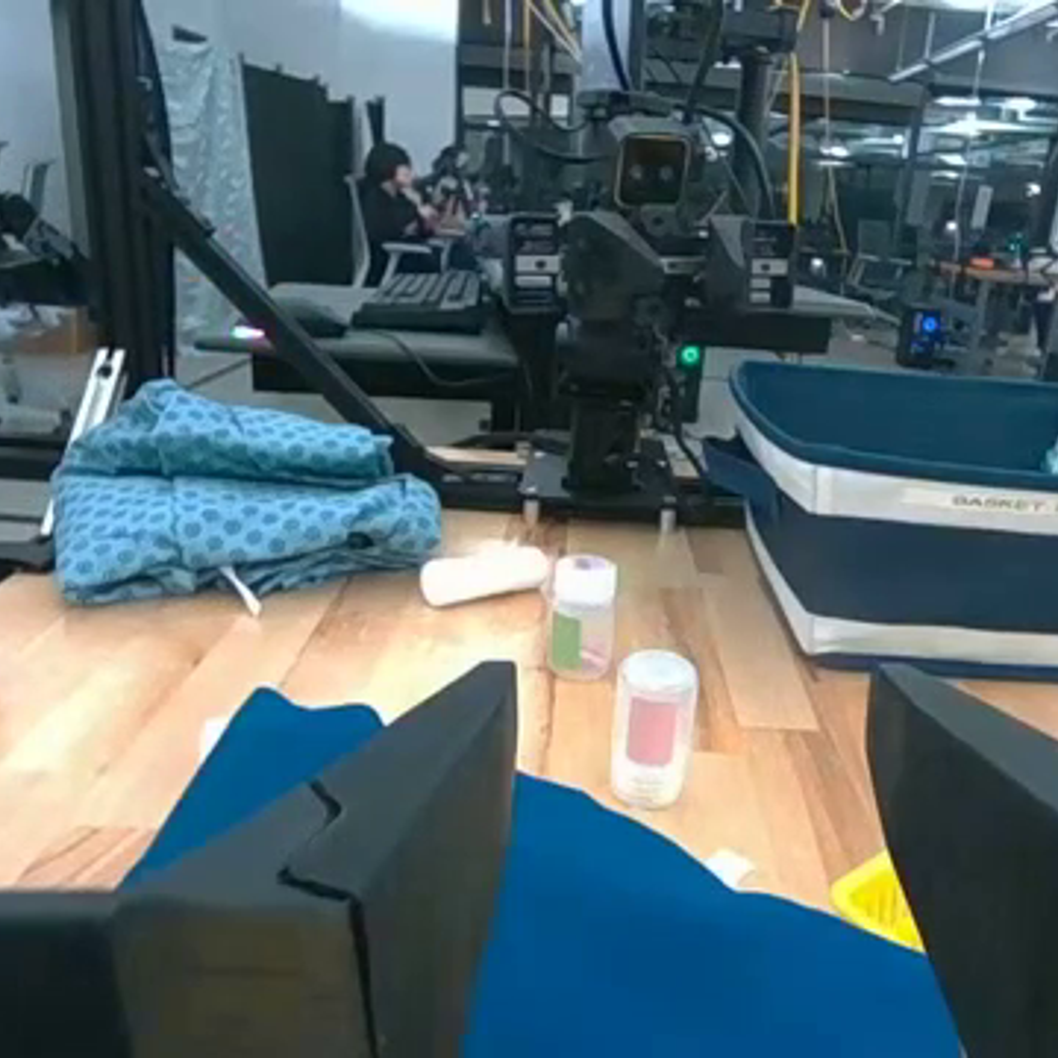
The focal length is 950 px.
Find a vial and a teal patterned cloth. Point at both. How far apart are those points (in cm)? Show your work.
Vial: at (659, 680), depth ≈ 38.9 cm
Teal patterned cloth: at (207, 486), depth ≈ 60.3 cm
Gap in the image plane ≈ 29.3 cm
Depth gap = 60.3 - 38.9 = 21.4 cm
Straight-line distance = √(gap in the image plane² + depth gap²) = √(29.3² + 21.4²) = 36.3 cm
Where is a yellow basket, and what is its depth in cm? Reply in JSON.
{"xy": [868, 894], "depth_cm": 29.0}
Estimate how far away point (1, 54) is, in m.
3.994
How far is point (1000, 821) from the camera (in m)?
0.079
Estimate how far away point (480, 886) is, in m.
0.084
